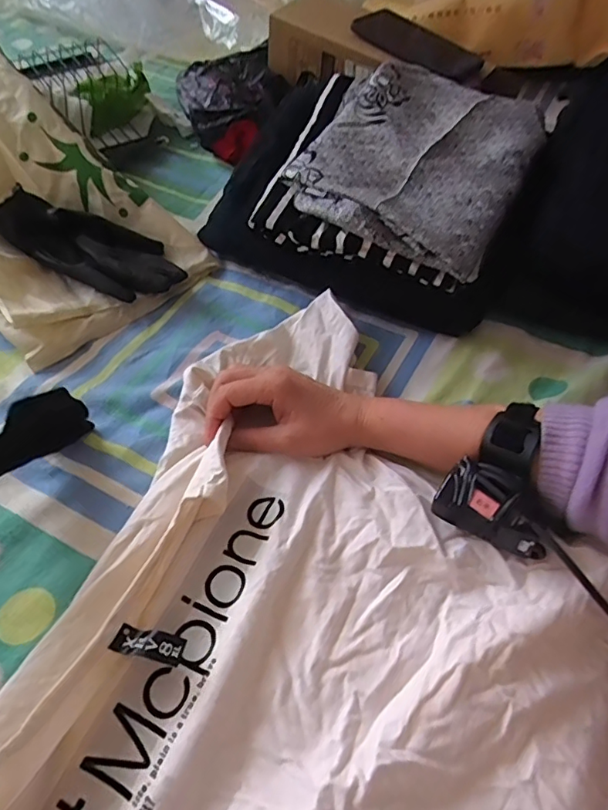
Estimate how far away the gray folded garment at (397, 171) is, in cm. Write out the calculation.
Edges: (286, 164), (484, 252)
Actual size ~ 21.0 cm
Size in pixels = sqrt((484 - 286)**2 + (252 - 164)**2) = 217 px
Focal length ~ 530 px
Depth = focal length * actual size / size in pixels = 530 * 21.0 / 217 = 51.3 cm
